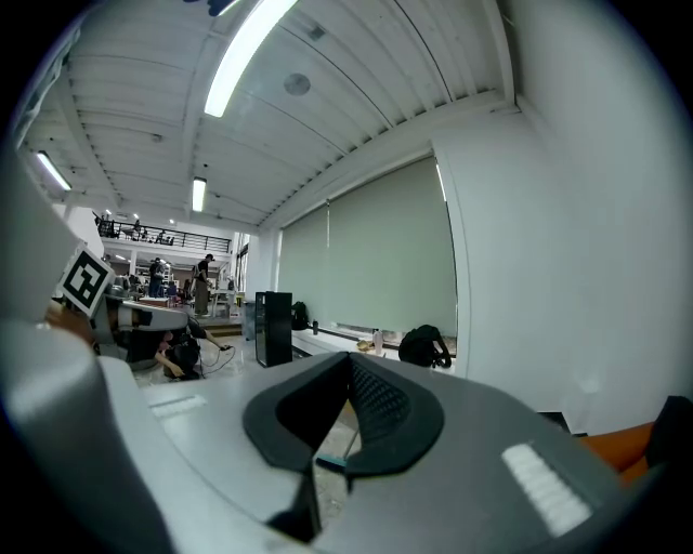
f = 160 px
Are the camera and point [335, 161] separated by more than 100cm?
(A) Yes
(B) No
A
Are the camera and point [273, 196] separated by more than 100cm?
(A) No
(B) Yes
B
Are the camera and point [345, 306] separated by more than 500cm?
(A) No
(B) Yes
A
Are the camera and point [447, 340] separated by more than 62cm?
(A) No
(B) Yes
B
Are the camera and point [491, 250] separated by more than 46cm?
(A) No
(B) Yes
B
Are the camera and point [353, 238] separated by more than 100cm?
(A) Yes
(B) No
A
